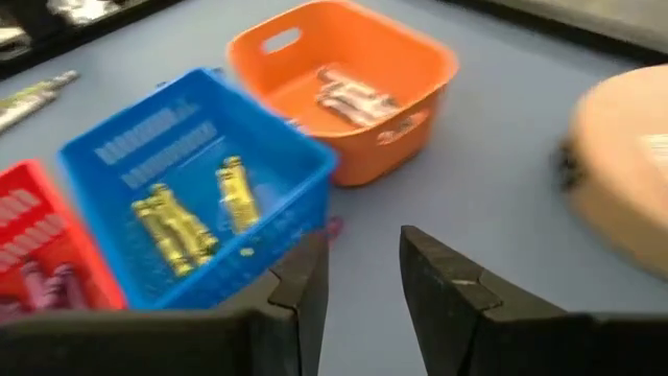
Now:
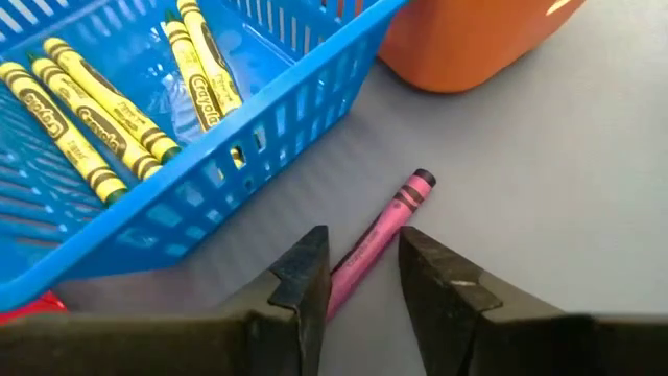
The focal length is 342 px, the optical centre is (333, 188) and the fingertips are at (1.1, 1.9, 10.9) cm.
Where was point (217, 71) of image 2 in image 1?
[248, 200]
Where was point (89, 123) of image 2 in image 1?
[170, 229]
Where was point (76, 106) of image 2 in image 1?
[165, 223]
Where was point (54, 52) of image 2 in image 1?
[160, 192]
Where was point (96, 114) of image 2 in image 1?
[174, 227]
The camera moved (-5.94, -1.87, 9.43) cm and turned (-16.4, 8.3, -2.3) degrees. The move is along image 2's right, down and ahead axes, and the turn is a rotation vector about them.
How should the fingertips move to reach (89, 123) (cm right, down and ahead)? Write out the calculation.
In image 1: (170, 229)
Lens distortion: small
With the camera's turn undone = (170, 229) rotated by (16.4, -8.3, 2.3) degrees = (102, 121)
Parallax in x = 102 − 89 = 13 px
Pixels from centre = 102 − 333 = -231 px
Depth = (focal length × move right − pixels from centre × move ahead) ÷ parallax = (342 × (-5.94) − (-231) × 9.43) ÷ 13 = (-2031.48 − (-2178.33)) ÷ 13 = 146.85 ÷ 13 = 11.3 cm
Right of the camera = (x − centre x) × depth ÷ focal length = (89 − 333) × 11.3 ÷ 342 = -8.1 cm
Down from the camera = (y − centre y) × depth ÷ focal length = (123 − 188) × 11.3 ÷ 342 = -2.1 cm
From the fingertips = (right, down, depth) − fingertips = (-8.1, -2.1, 11.3) − (1.1, 1.9, 10.9) = (-9.2, -4.0, 0.4) cm
Would closing now pinch that exact spot? no
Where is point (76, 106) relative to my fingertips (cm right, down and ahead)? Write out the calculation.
In image 1: (165, 223)
Lens distortion: small
With the camera's turn undone = (165, 223) rotated by (16.4, -8.3, 2.3) degrees = (95, 114)
Parallax in x = 95 − 76 = 19 px
Pixels from centre = 95 − 333 = -238 px
Depth = (focal length × move right − pixels from centre × move ahead) ÷ parallax = (342 × (-5.94) − (-238) × 9.43) ÷ 19 = (-2031.48 − (-2244.34)) ÷ 19 = 212.86 ÷ 19 = 11.2 cm
Right of the camera ≈ -8.6 cm
Down from the camera ≈ -2.7 cm
From the fingertips = (right, down, depth) − fingertips = (-8.6, -2.7, 11.2) − (1.1, 1.9, 10.9) = (-9.7, -4.6, 0.3) cm
Would closing now pinch that exact spot? no
